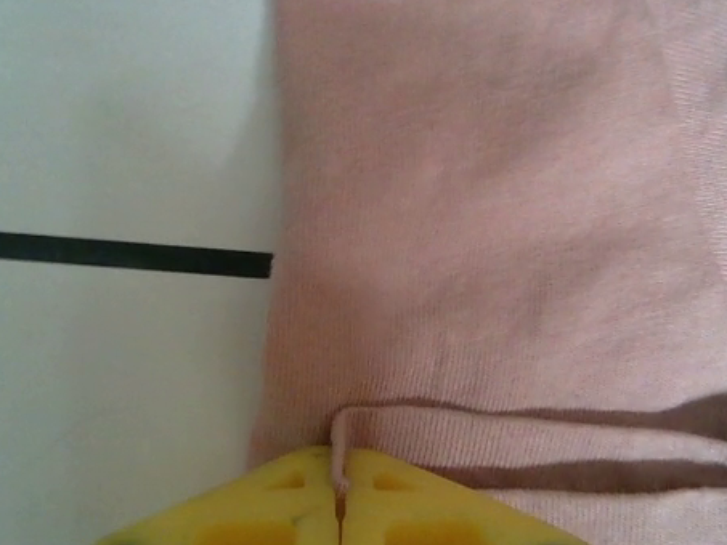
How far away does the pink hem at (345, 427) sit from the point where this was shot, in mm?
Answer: I'd say 92 millimetres.
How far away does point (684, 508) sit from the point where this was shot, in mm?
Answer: I'd say 102 millimetres.
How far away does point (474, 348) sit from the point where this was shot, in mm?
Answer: I'd say 96 millimetres.
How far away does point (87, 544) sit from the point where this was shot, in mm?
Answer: I'd say 91 millimetres.
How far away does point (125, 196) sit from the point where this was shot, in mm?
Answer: I'd say 88 millimetres.
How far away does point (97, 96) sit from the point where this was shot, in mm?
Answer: I'd say 87 millimetres.
